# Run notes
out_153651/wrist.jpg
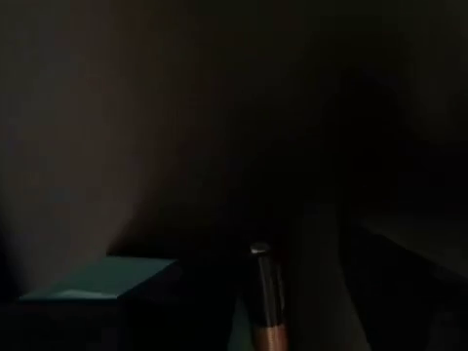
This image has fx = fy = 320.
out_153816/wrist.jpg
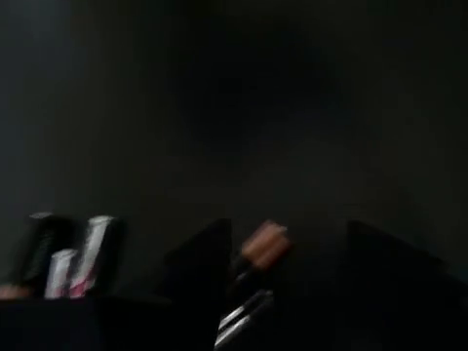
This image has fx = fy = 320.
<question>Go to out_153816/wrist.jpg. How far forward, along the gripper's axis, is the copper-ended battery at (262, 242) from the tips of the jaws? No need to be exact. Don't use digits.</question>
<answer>sixteen millimetres</answer>
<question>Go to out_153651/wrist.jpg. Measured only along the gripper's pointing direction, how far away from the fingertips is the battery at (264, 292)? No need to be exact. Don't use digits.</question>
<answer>eight millimetres</answer>
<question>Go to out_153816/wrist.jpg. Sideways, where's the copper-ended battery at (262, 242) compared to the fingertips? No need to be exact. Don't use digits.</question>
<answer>left: nine millimetres</answer>
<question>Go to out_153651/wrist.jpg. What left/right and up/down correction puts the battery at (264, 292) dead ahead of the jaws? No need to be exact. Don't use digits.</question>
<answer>left: eight millimetres and down: thirty-two millimetres</answer>
